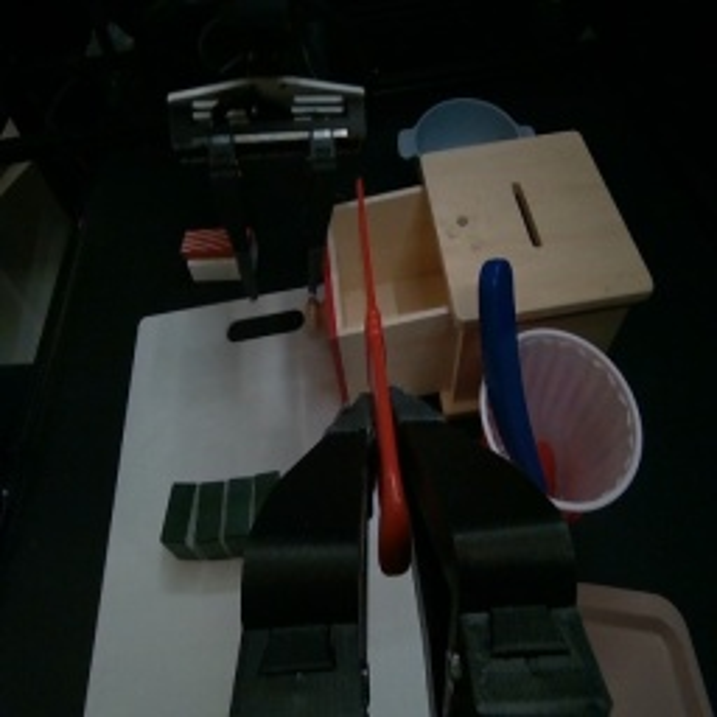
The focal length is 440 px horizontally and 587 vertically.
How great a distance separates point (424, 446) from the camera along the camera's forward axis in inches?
3.93

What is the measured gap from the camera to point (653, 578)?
33.1 centimetres

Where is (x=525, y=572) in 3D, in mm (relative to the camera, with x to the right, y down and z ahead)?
(27, 26, 71)

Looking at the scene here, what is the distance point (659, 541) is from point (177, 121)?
424 mm

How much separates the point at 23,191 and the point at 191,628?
1.06 meters

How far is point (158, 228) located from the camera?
0.53 meters

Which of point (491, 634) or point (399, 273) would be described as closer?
point (491, 634)

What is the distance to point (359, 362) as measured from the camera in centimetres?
35.7

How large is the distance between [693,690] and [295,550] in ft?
1.15

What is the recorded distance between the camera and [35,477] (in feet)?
1.29

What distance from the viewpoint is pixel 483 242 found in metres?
0.34

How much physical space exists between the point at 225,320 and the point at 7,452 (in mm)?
215

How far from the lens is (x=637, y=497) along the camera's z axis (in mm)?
359

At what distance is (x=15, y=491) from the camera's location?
1.264 feet

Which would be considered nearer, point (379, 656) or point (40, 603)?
point (379, 656)

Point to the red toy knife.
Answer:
(373,359)

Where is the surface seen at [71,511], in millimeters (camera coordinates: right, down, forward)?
(-251, 98, 376)
